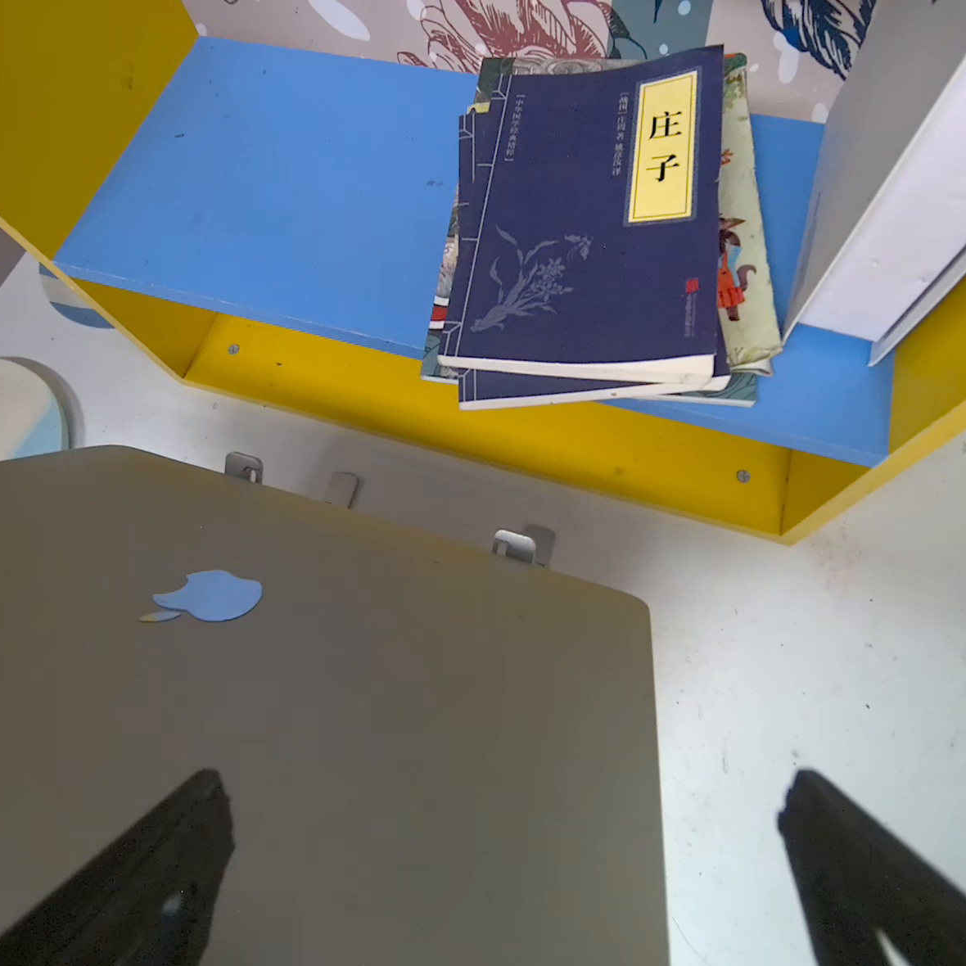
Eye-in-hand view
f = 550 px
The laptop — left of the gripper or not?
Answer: yes
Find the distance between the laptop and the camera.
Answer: 15.9 cm or so.
